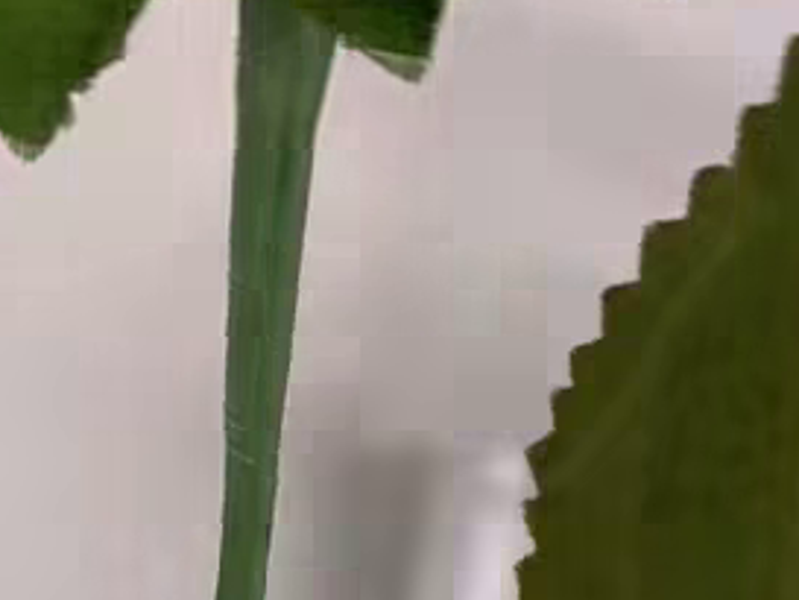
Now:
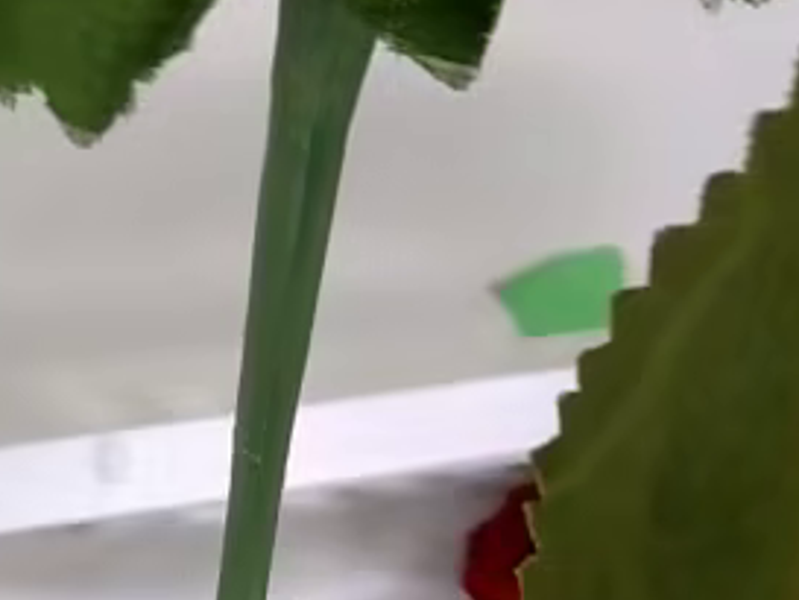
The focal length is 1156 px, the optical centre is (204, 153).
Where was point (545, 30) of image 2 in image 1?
out of view
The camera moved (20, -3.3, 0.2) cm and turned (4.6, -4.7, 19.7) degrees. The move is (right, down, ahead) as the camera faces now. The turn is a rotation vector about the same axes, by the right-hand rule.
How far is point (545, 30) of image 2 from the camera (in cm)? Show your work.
In image 1: out of view, so can't triangulate
Depth by eye ≈ 35.7 cm
